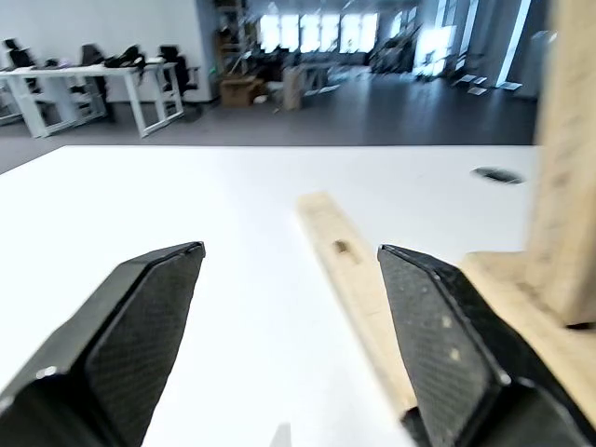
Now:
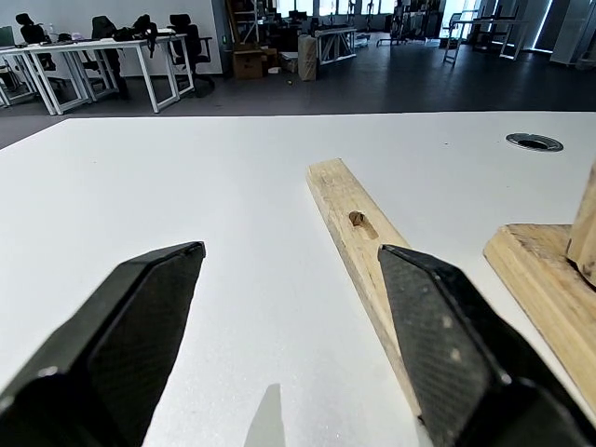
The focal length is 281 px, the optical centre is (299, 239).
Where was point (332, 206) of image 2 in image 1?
[320, 234]
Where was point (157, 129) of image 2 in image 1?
[151, 159]
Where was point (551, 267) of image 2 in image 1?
[510, 289]
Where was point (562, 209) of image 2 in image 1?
[523, 237]
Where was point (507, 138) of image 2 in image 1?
[475, 171]
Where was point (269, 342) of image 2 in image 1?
[264, 362]
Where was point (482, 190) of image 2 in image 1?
[453, 219]
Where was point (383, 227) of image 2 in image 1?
[366, 254]
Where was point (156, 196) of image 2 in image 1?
[152, 224]
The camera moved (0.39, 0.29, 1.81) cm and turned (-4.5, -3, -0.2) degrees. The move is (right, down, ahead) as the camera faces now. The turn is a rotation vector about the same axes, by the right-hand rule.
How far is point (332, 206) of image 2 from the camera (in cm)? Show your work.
In image 1: (320, 234)
Lens distortion: small
Without the rotation = (320, 234) rotated by (4.5, 3, 0.2) degrees = (335, 212)
Shift in y = 212 - 206 = 6 px, too small to triangulate
Depth ≈ 21.0 cm
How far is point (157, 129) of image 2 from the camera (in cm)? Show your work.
In image 1: (151, 159)
Lens distortion: small
Without the rotation = (151, 159) rotated by (4.5, 3, 0.2) degrees = (166, 136)
Shift in x = 166 - 157 = 9 px, too small to triangulate
Depth ≈ 41.3 cm
